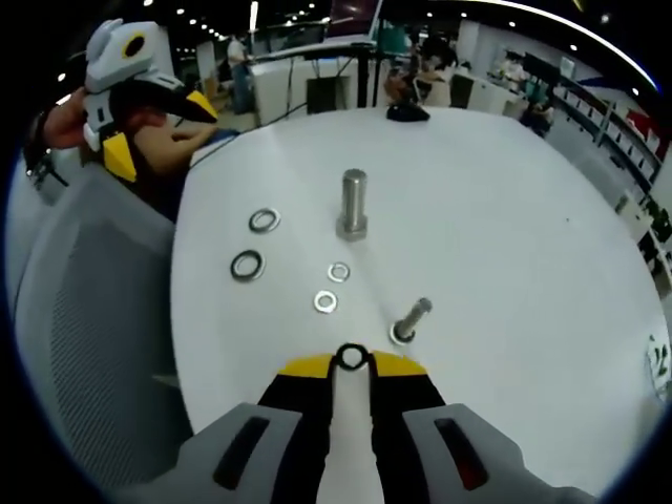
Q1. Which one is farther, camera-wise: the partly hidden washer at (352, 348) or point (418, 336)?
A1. point (418, 336)

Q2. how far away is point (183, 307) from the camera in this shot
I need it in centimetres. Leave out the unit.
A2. 17.1

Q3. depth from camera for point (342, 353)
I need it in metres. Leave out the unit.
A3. 0.130

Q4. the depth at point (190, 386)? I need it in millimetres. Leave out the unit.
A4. 129

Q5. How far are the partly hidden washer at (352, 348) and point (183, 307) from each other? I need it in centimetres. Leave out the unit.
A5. 16.5

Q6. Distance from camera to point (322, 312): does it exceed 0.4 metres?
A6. no

